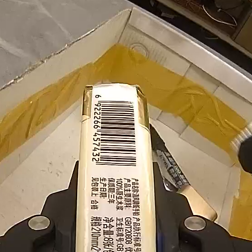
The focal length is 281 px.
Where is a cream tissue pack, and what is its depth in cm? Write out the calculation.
Position in the image: (114, 134)
Endpoints: (76, 192), (154, 192)
Apparent size = 154 - 76 = 78 px
Physical size: about 2.3 cm
Distance from the camera = focal length * physical size / apparent size = 281 * 2.3 / 78 = 8.3 cm
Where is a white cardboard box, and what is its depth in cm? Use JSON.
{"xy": [7, 89], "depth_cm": 16.0}
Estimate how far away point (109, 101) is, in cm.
9.8
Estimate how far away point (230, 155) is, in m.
0.336
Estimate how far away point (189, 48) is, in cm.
29.1
